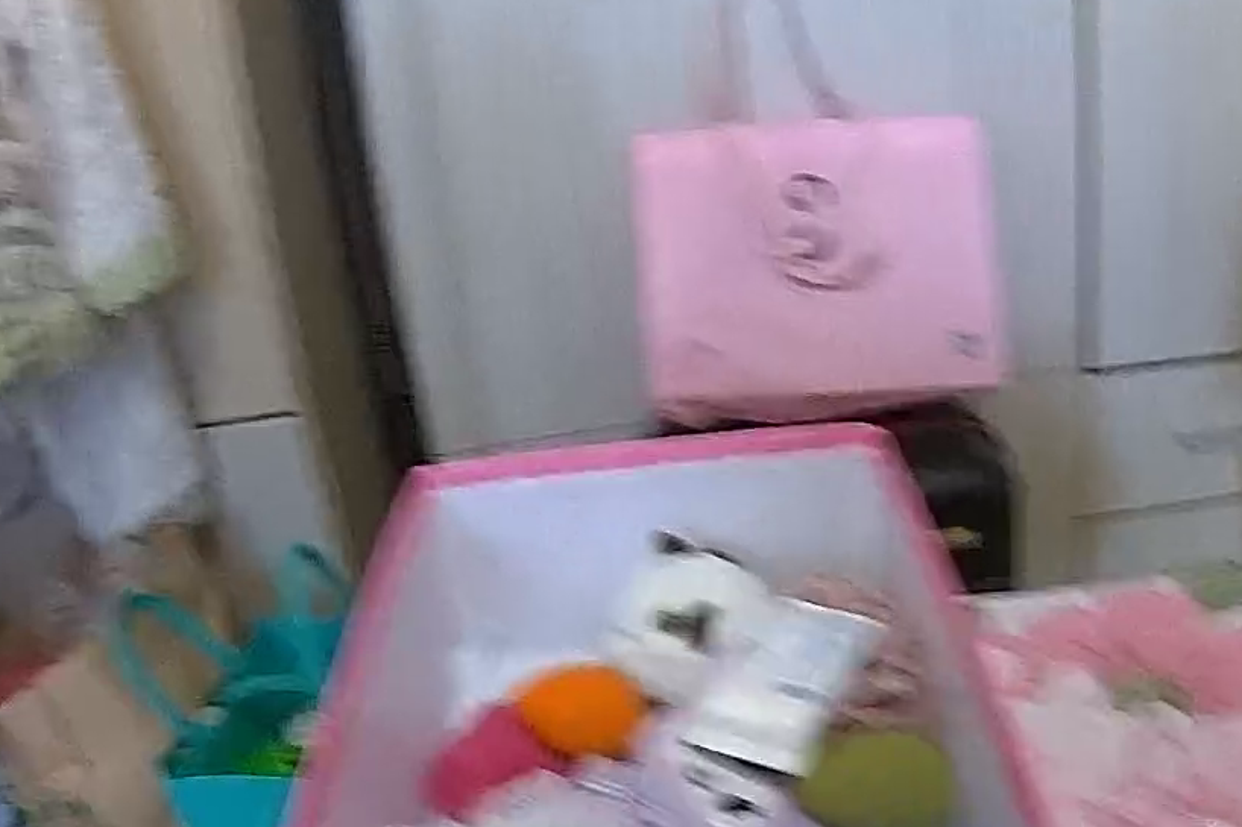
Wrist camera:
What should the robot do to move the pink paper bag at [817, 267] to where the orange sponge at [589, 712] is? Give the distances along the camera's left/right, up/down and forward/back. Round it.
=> left 10 cm, down 33 cm, back 55 cm
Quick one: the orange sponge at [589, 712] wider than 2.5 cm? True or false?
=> true
